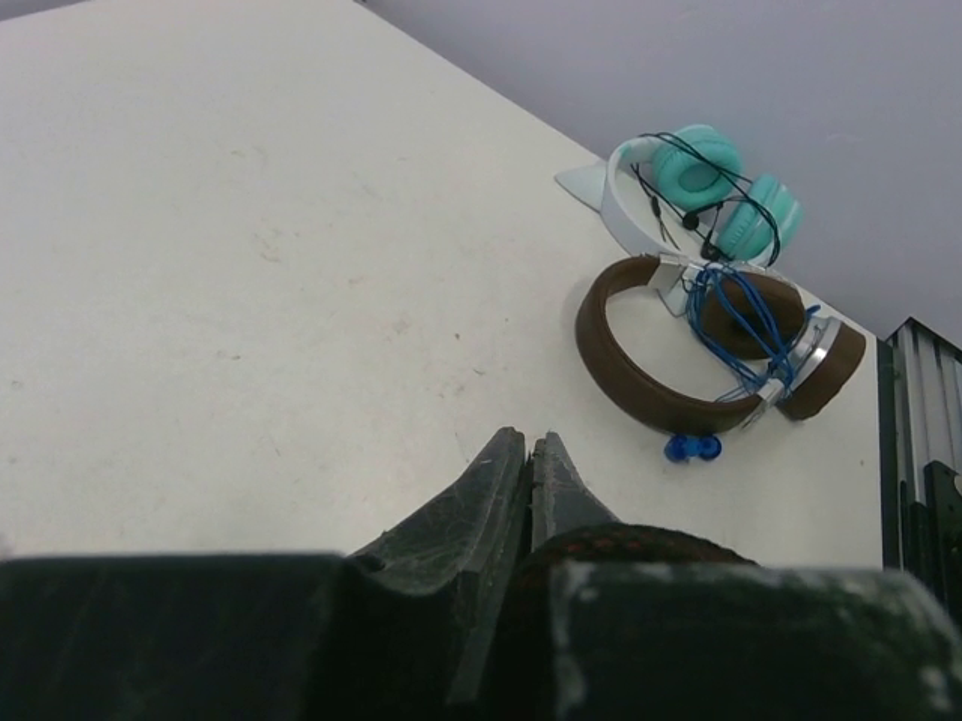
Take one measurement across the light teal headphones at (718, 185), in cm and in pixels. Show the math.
Real size ≈ 8.7 cm
Edges: (685, 227), (740, 160)
Size in pixels = sqrt((740 - 685)^2 + (227 - 160)^2) = 87 px
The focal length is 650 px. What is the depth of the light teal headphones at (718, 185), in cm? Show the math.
Distance from the camera = focal length * real size / size in pixels = 650 * 8.7 / 87 = 65.0 cm
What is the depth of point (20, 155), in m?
0.366
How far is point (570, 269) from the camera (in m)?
0.514
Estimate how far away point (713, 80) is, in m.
0.625
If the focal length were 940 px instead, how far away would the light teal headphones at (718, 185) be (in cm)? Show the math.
Distance from the camera = focal length * real size / size in pixels = 940 * 8.7 / 87 = 94.0 cm
